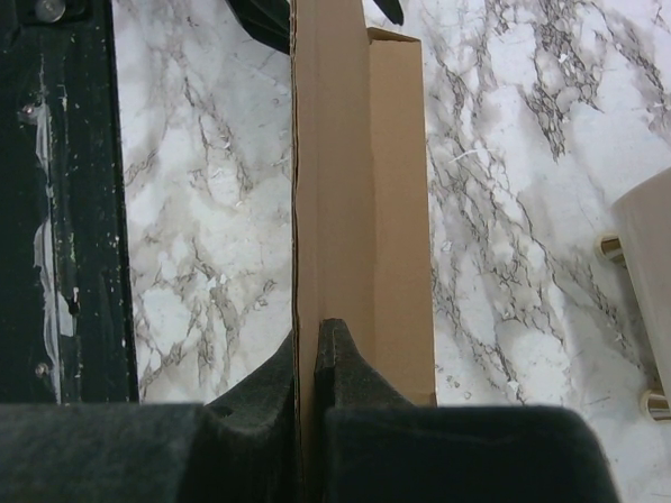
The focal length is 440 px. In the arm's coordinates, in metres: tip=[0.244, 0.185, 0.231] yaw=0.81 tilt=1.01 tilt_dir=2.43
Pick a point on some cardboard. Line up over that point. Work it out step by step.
Cardboard: at (381, 277)
Spot straight below the gripper: (350, 327)
Gap right in the picture: about 0.023 m
Gap up in the picture: about 0.023 m
Picture right, in the arm's axes = (cos(yaw), sin(yaw)) = (cos(0.81), sin(0.81)) = (0.689, 0.724)
Picture up, in the arm's axes = (-sin(yaw), cos(yaw)) = (-0.724, 0.689)
Move = gap right * picture right + gap up * picture up = 0.023 * (0.689, 0.724) + 0.023 * (-0.724, 0.689) = (-0.001, 0.032) m
Goal = tip + move = (0.244, 0.185) + (-0.001, 0.032) = (0.243, 0.217) m
Length of the move = sqrt((-0.001)^2 + 0.032^2) = 0.032 m
Already lined up (within 0.02 m)? 0.032 >= 0.02, so no
